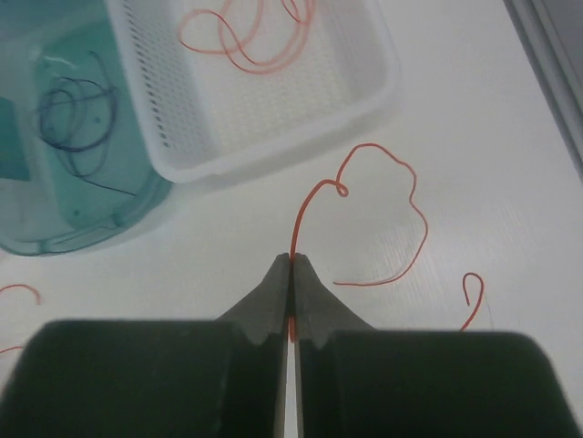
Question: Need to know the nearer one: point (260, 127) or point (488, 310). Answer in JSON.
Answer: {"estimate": "point (488, 310)"}

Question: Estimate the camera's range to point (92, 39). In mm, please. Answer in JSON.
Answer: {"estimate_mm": 515}

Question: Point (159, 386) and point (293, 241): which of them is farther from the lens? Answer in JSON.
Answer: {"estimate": "point (293, 241)"}

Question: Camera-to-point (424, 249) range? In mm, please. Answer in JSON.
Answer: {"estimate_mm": 406}

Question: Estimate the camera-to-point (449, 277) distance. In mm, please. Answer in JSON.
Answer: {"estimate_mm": 398}

